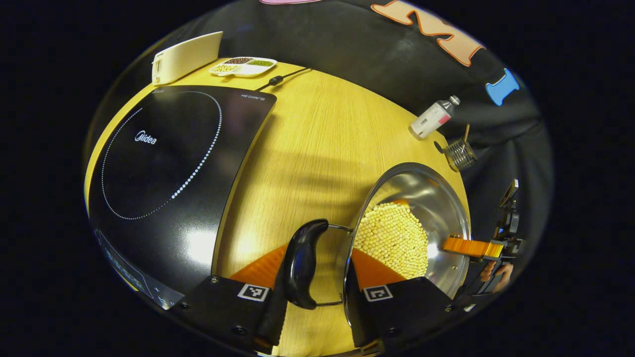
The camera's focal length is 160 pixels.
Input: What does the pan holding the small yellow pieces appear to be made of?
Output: It appears to be made of shiny, silvery metal.
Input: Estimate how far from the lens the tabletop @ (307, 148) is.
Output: 22.1 centimetres
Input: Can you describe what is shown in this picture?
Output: A fisheye view shows a gripper at a pan's black handle, with the pan holding small pale yellow pieces, next to a black Midea cooktop on a light wooden table, with a small bottle, a divided tray and a dark backdrop behind.
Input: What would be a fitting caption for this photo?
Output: A robotic gripper reaches for a pan of pale yellow pieces beside a cooktop.
